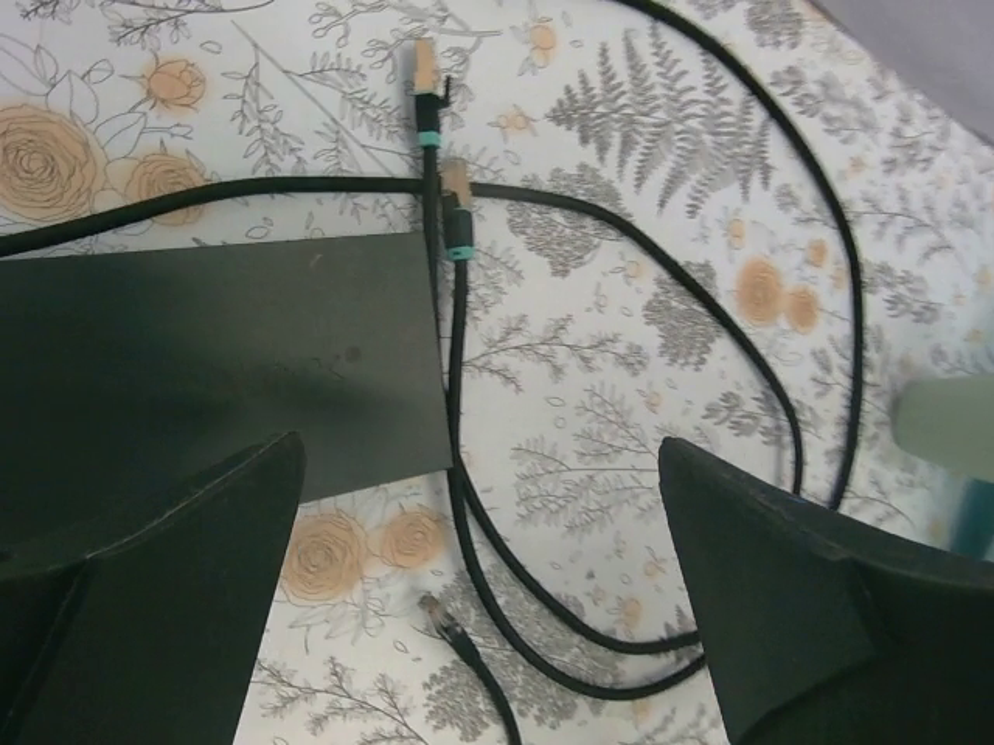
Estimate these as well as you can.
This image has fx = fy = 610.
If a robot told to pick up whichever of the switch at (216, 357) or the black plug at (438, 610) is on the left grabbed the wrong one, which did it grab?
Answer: The black plug.
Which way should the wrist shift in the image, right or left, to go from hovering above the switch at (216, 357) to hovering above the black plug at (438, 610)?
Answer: Right.
